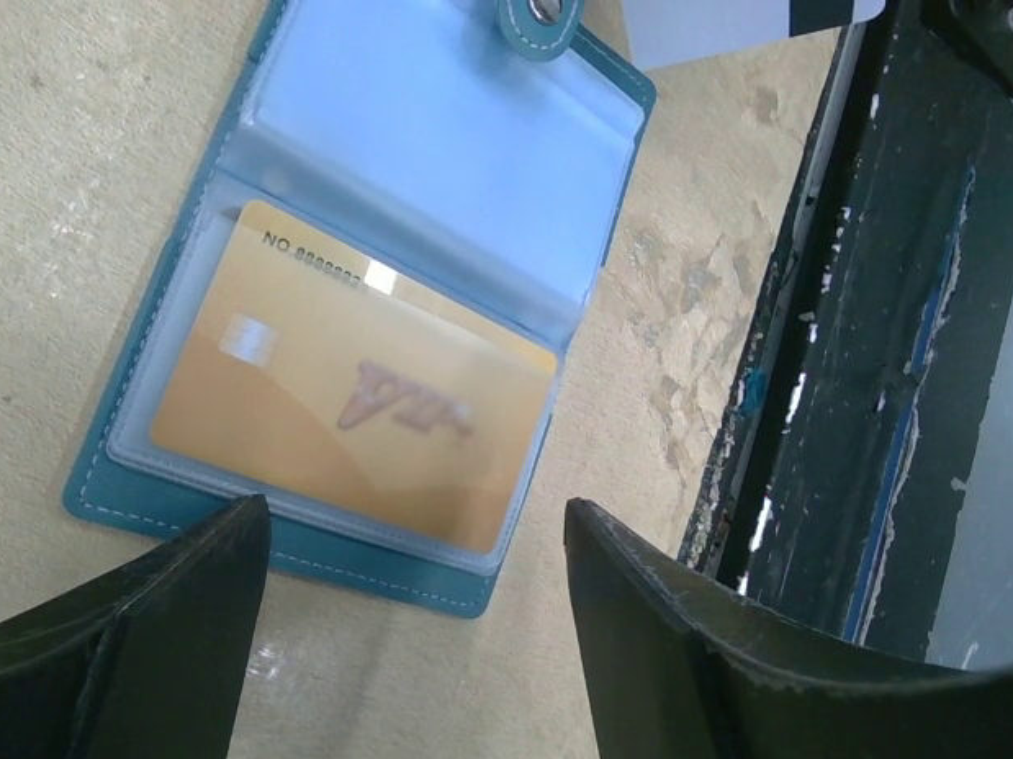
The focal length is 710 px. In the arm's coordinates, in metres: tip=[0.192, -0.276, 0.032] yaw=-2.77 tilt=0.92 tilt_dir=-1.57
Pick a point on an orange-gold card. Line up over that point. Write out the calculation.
Orange-gold card: pixel (355, 393)
Spot straight below the gripper: (388, 504)
Error right in the picture ≈ -0.009 m
Error up in the picture ≈ 0.026 m
Picture right, in the arm's axes = (cos(yaw), sin(yaw)) = (cos(-2.77), sin(-2.77)) = (-0.932, -0.363)
Picture up, in the arm's axes = (-sin(yaw), cos(yaw)) = (0.363, -0.932)
Move = error right × picture right + error up × picture up = -0.009 × (-0.932, -0.363) + 0.026 × (0.363, -0.932) = (0.018, -0.021) m
Target = tip + move = (0.192, -0.276) + (0.018, -0.021) = (0.210, -0.297) m
Length of the move = √(0.018² + (-0.021)²) = 0.028 m
Lined up already (within 0.02 m)? 0.028 ≥ 0.02, so no
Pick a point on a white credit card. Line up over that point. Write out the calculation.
White credit card: pixel (683, 33)
Spot straight below the gripper: (388, 504)
Error right in the picture ≈ 0.060 m
Error up in the picture ≈ 0.109 m
Picture right, in the arm's axes = (cos(yaw), sin(yaw)) = (cos(-2.77), sin(-2.77)) = (-0.932, -0.363)
Picture up, in the arm's axes = (-sin(yaw), cos(yaw)) = (0.363, -0.932)
Move = error right × picture right + error up × picture up = 0.060 × (-0.932, -0.363) + 0.109 × (0.363, -0.932) = (-0.016, -0.123) m
Target = tip + move = (0.192, -0.276) + (-0.016, -0.123) = (0.176, -0.399) m
Length of the move = √((-0.016)² + (-0.123)²) = 0.124 m
Lined up already (within 0.02 m)? 0.124 ≥ 0.02, so no
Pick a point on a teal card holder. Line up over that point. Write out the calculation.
Teal card holder: pixel (442, 146)
Spot straight below the gripper: (388, 504)
Error right in the picture ≈ 0.011 m
Error up in the picture ≈ 0.084 m
Picture right, in the arm's axes = (cos(yaw), sin(yaw)) = (cos(-2.77), sin(-2.77)) = (-0.932, -0.363)
Picture up, in the arm's axes = (-sin(yaw), cos(yaw)) = (0.363, -0.932)
Move = error right × picture right + error up × picture up = 0.011 × (-0.932, -0.363) + 0.084 × (0.363, -0.932) = (0.020, -0.082) m
Target = tip + move = (0.192, -0.276) + (0.020, -0.082) = (0.212, -0.358) m
Length of the move = √(0.020² + (-0.082)²) = 0.084 m
Lined up already (within 0.02 m)? 0.084 ≥ 0.02, so no
